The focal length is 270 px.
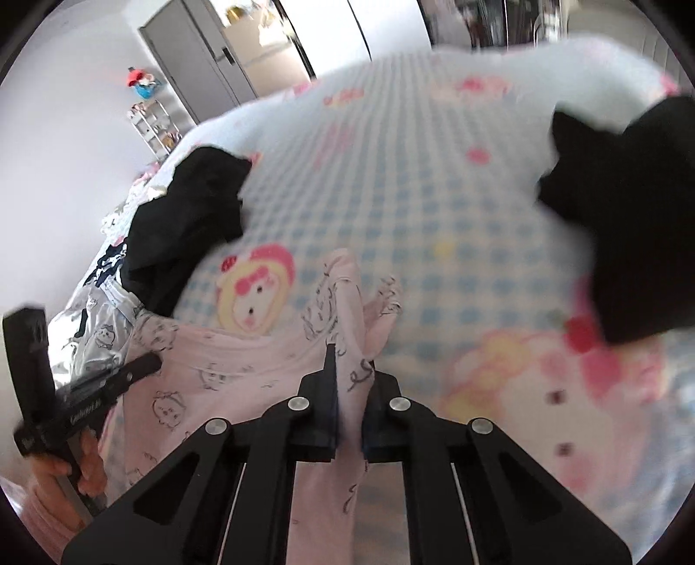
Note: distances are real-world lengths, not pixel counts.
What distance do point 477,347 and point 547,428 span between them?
0.080 metres

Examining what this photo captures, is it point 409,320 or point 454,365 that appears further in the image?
point 409,320

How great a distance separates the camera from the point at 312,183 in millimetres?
376

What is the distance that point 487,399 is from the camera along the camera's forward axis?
0.475 feet

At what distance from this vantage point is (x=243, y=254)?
0.331m

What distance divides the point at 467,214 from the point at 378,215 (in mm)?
95

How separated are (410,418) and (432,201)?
0.244m

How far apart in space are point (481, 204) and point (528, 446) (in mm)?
223

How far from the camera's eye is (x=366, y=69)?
73.3cm

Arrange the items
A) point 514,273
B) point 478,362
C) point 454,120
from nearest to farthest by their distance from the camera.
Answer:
point 478,362
point 514,273
point 454,120

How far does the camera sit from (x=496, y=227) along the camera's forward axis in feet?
0.720

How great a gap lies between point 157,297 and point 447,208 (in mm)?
387

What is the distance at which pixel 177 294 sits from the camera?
1.092 feet

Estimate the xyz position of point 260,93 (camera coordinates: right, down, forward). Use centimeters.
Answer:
(-66.5, -146.9, 161.9)

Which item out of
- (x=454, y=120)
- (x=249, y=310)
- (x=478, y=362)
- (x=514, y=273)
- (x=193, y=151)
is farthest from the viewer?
(x=193, y=151)

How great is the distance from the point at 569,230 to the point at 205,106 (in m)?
2.837

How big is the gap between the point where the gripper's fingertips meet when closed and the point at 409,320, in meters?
0.085

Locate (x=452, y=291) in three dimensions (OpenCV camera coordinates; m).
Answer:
(0.084, 0.007, 0.200)

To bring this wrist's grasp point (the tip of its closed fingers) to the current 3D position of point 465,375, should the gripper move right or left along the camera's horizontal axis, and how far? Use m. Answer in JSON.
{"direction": "right", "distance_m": 0.080}

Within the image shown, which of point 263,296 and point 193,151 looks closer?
point 263,296

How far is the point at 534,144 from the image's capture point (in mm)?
268

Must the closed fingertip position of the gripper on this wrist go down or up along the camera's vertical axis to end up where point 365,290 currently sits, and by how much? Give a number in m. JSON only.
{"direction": "up", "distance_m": 0.030}

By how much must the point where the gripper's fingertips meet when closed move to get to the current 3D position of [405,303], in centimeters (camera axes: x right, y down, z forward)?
(4.6, -2.0, 8.0)

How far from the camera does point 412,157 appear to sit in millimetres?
327

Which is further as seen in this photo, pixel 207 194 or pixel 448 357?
pixel 207 194

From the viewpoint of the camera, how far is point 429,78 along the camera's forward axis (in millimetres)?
531

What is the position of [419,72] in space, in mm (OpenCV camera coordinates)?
(211, -608, 574)
